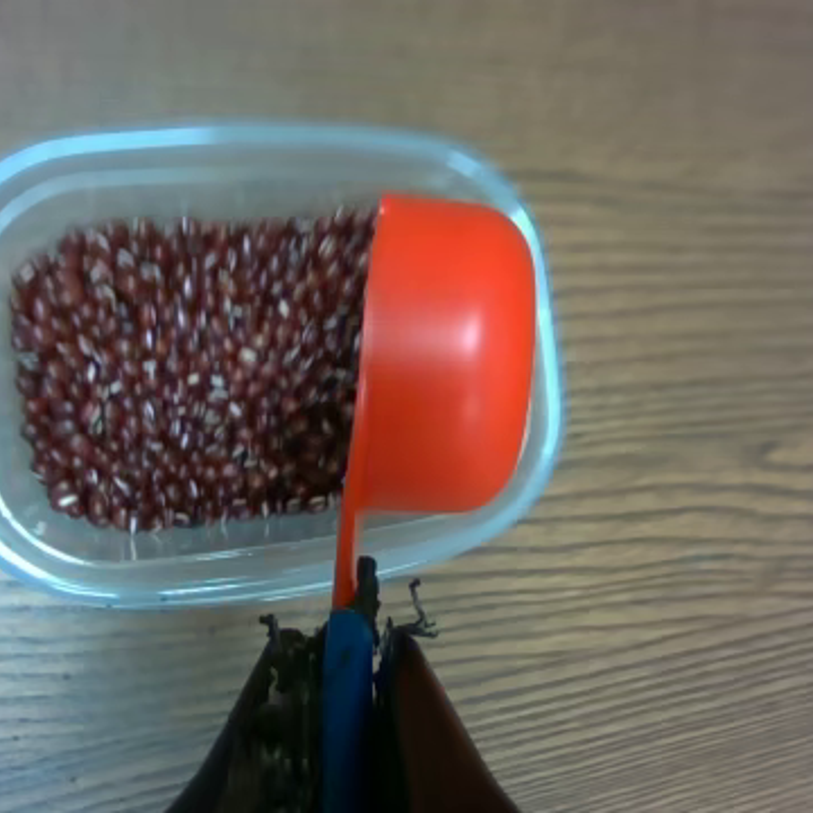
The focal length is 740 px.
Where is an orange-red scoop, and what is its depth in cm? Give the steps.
Pixel: (446, 360)
Endpoints: (358, 400), (524, 419)
Size in pixels = sqrt((524 - 358)^2 + (419 - 400)^2) = 167 px
Actual size ≈ 2.8 cm
Depth = focal length * actual size / size in pixels = 740 * 2.8 / 167 = 12.4 cm
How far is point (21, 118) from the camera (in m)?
0.244
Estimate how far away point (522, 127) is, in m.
0.296
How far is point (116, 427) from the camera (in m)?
0.211
